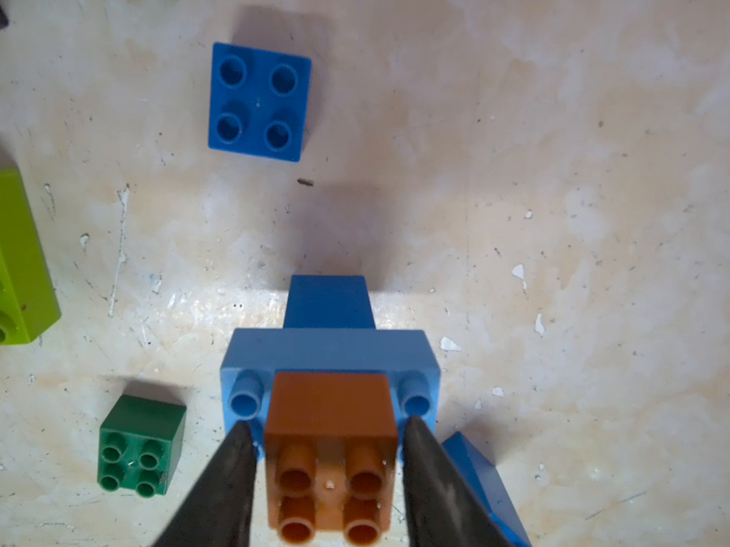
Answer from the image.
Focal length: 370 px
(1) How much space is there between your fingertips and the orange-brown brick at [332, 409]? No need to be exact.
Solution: 0.01 m.
